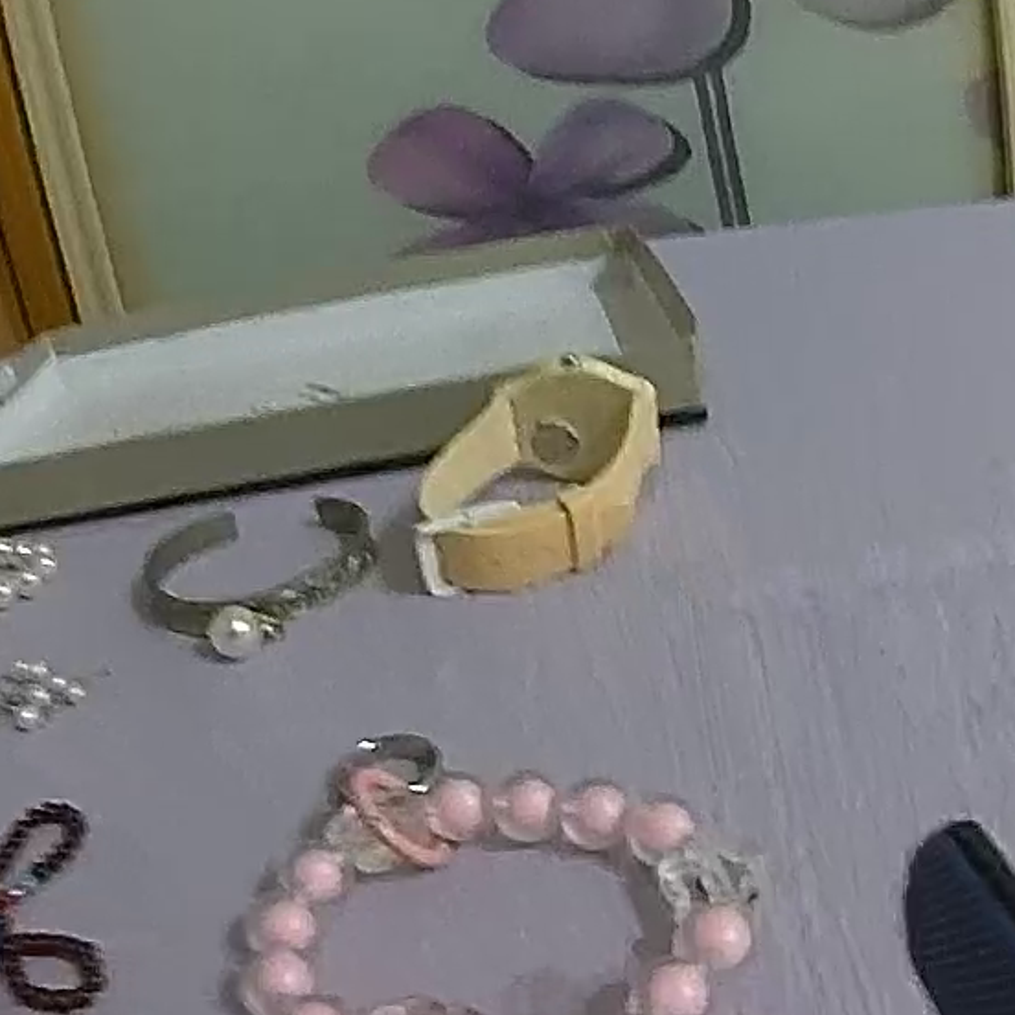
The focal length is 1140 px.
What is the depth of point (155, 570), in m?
0.33
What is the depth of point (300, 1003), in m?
0.17
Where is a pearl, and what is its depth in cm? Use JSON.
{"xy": [591, 815], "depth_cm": 19.8}
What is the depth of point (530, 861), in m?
0.20
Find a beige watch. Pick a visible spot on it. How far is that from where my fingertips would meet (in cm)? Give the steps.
Where the fingertips would meet: pixel (459, 832), depth ~ 12.9 cm
Beige watch: pixel (569, 416), depth ~ 32.8 cm
Ahead = object depth - fingertip depth = 32.8 - 12.9 = 19.9 cm
Right of the fingertips ~ 3.3 cm
Down from the fingertips ~ -6.6 cm
Distance = sqrt(ahead**2 + right**2 + down**2) = sqrt(19.9**2 + 3.3**2 + (-6.6)**2) = 21.2 cm
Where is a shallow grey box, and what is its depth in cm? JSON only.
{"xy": [223, 425], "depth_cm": 36.4}
